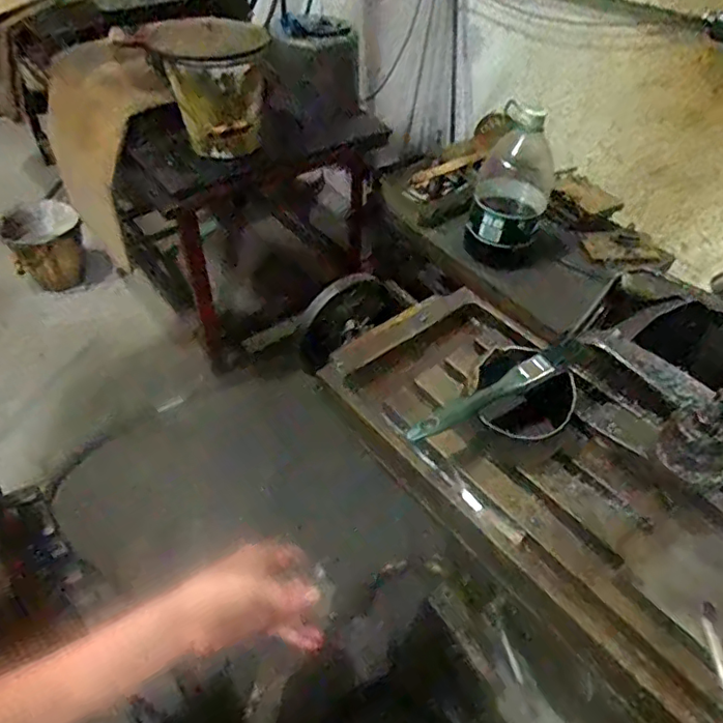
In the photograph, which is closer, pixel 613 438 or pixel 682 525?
pixel 682 525

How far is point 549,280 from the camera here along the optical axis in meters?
1.563

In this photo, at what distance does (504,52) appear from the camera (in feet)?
6.163

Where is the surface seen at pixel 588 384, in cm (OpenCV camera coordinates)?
(25.2, 2.6, 64.6)

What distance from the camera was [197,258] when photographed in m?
1.645

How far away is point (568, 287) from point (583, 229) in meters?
0.165

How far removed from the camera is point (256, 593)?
443mm

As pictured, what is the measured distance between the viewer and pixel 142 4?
4.671ft

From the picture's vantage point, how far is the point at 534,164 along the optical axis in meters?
1.378

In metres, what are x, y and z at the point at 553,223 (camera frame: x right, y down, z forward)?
(0.480, -0.346, 1.458)

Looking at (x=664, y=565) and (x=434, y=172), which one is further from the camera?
(x=434, y=172)

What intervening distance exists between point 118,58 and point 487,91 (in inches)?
46.28

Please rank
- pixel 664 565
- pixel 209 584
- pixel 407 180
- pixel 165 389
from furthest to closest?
pixel 165 389, pixel 407 180, pixel 664 565, pixel 209 584

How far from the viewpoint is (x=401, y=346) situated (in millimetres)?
699

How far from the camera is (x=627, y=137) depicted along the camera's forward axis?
1665mm

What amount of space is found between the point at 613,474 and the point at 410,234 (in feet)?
3.951

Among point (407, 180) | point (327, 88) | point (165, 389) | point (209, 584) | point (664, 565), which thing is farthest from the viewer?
point (165, 389)

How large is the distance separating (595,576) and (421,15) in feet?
6.280

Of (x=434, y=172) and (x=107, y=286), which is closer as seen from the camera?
(x=434, y=172)

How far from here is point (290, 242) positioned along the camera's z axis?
83.76 inches

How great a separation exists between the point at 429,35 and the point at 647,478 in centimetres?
183.5

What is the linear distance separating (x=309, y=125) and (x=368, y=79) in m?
0.650

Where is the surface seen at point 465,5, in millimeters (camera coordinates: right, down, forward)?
(327, -1119, 1833)
